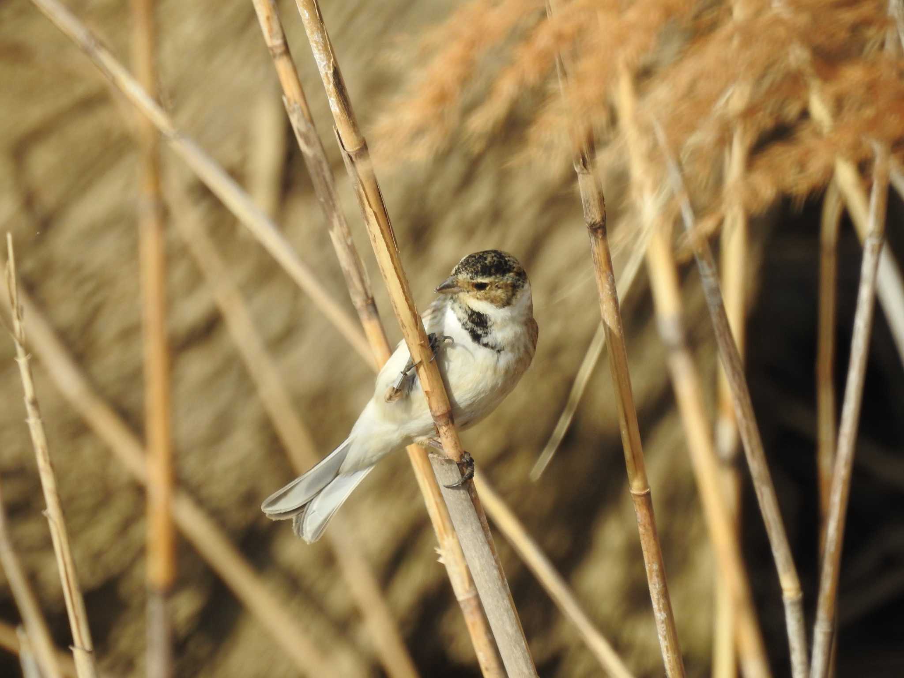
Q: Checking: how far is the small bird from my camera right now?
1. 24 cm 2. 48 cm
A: 2
